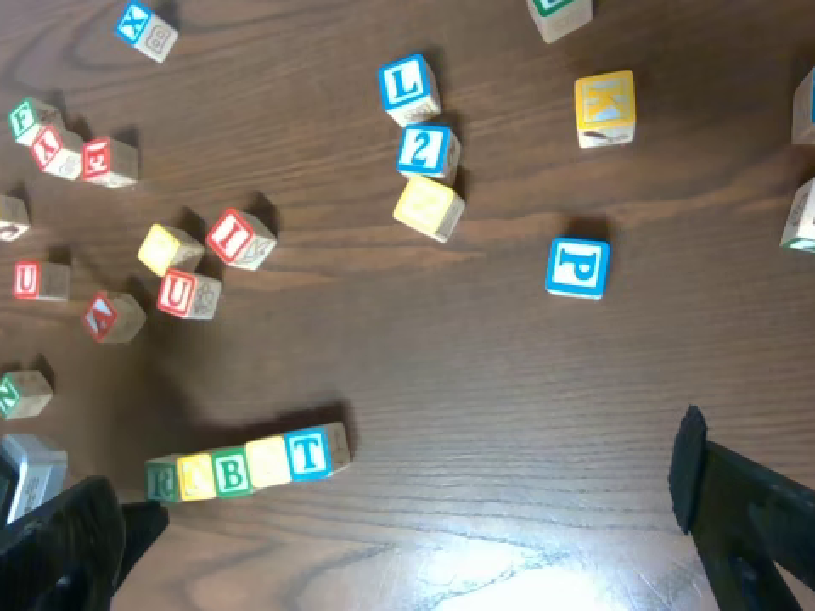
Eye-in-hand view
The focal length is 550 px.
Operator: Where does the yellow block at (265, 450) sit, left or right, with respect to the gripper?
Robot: left
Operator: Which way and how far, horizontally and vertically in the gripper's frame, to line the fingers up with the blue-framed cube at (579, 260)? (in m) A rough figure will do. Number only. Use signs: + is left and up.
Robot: [-0.10, -0.03]
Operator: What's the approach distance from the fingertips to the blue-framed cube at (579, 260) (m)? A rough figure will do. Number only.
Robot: 0.21
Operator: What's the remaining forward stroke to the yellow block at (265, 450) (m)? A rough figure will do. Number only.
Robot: 0.22
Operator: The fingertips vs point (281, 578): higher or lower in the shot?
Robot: higher
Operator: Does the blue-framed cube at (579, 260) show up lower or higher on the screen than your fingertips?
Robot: higher
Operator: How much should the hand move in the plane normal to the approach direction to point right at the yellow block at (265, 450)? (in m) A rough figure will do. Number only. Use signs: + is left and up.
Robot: [0.08, -0.17]
